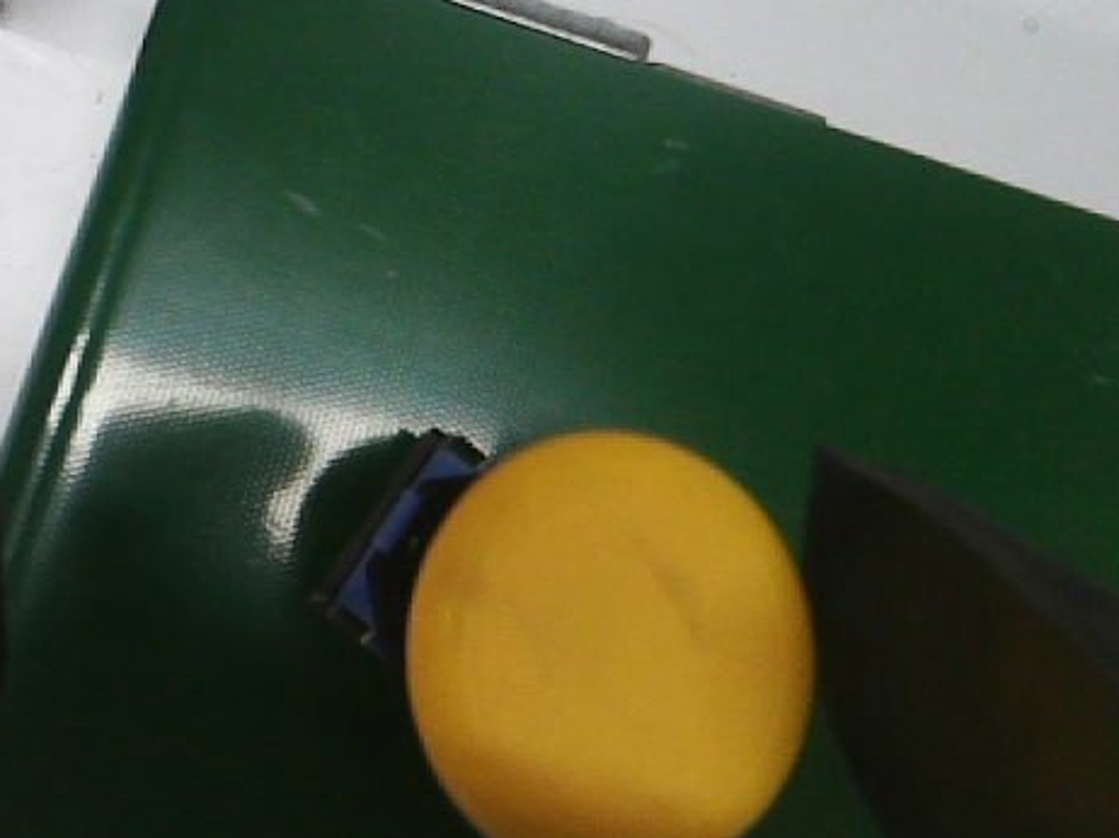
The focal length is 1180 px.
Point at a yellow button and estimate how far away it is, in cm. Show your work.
Location: (611, 645)
Opposite edges: (408, 657), (812, 657)
Apparent span = 812 - 408 = 404 px
True span ~ 3.7 cm
Depth = focal length * true span / apparent span = 1180 * 3.7 / 404 = 10.8 cm
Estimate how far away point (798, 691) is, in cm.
10.9
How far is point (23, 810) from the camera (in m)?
0.169
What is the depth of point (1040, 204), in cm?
20.5
